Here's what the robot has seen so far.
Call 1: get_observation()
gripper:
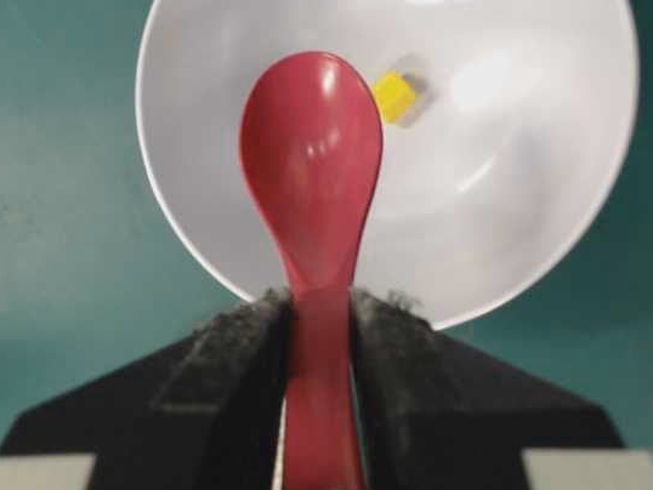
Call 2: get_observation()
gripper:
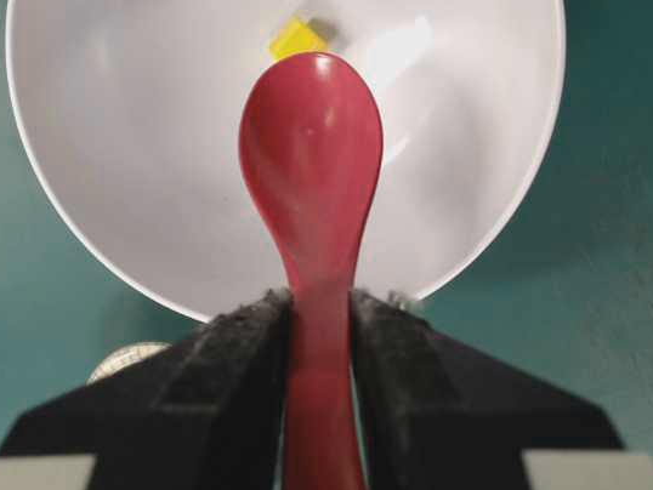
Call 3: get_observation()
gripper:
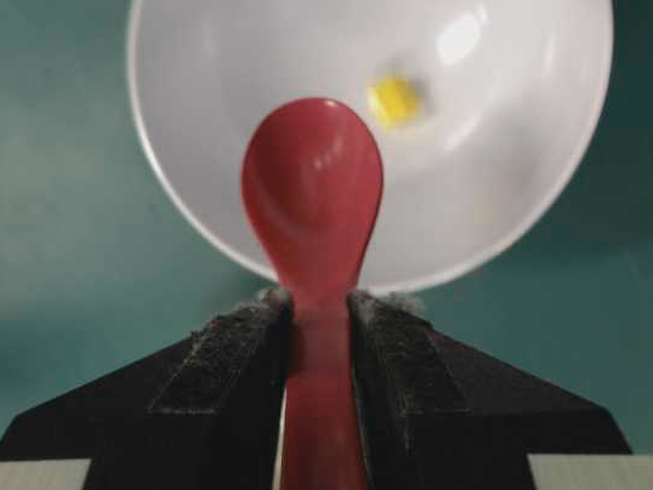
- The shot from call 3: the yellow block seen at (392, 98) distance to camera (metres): 0.29
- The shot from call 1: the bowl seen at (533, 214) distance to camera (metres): 0.23
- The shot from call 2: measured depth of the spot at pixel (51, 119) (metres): 0.22
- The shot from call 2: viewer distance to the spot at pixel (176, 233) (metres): 0.23
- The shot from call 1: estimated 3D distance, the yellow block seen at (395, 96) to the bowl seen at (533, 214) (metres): 0.06
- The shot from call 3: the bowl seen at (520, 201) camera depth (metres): 0.24
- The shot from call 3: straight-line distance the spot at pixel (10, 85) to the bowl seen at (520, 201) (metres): 0.23
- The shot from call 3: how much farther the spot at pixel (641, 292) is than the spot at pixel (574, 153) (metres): 0.07
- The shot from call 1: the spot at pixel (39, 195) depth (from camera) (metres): 0.33
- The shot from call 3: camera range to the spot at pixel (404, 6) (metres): 0.28
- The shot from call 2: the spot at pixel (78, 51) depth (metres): 0.23
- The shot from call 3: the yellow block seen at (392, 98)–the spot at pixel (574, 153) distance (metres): 0.09
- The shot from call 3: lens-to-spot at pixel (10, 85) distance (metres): 0.34
